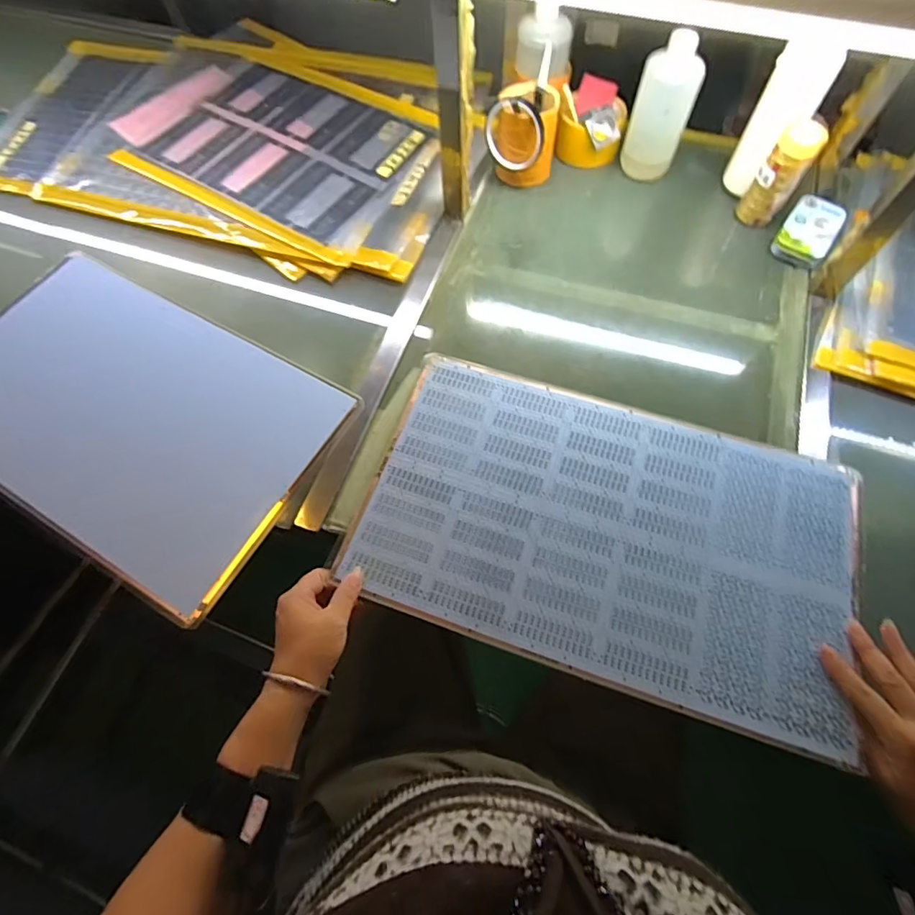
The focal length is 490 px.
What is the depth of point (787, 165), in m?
0.619
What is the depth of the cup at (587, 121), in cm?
72.1
